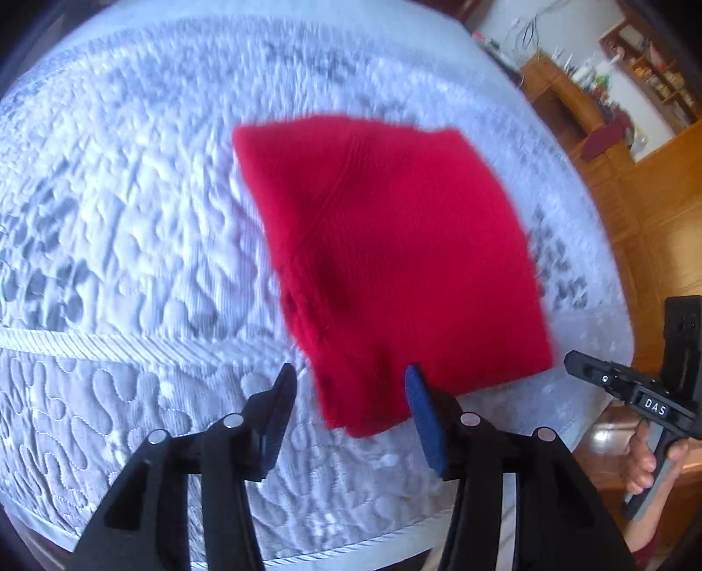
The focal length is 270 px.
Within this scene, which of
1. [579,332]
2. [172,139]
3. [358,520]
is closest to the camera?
[358,520]

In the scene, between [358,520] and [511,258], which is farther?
[511,258]

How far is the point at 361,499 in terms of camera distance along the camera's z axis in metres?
0.15

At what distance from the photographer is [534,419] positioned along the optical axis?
225mm

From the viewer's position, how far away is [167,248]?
0.16 metres

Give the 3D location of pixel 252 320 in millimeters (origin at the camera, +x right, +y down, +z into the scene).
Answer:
(-63, 14, 167)

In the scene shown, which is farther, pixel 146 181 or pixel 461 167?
pixel 461 167

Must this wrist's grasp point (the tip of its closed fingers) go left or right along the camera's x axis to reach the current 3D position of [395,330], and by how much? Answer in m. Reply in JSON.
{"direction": "right", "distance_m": 0.029}

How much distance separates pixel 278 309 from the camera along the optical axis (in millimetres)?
175

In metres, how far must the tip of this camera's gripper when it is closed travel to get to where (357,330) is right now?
0.04

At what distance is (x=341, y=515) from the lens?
5.78 inches

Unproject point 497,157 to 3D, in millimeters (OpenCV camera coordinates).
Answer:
(246, -234, 354)

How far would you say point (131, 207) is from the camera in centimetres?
15.5

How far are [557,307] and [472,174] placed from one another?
22.7 centimetres

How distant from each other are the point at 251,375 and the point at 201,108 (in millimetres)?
290

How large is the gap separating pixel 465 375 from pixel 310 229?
0.15 meters

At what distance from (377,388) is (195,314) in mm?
125

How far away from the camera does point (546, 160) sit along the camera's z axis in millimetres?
455

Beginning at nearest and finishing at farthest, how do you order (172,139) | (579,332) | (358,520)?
(358,520), (172,139), (579,332)

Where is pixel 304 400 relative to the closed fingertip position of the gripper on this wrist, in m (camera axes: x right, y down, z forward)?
(-0.029, 0.030, 0.033)

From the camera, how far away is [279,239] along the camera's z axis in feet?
0.53

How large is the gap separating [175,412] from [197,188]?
0.17 m

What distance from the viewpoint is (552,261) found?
319 millimetres

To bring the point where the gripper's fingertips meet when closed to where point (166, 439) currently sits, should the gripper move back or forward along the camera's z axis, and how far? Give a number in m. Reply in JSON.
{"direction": "back", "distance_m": 0.066}

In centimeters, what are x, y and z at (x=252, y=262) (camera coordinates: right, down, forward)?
(-6.8, -2.6, 18.0)

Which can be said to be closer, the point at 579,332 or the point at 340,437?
the point at 340,437

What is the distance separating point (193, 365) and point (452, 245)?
0.20 meters
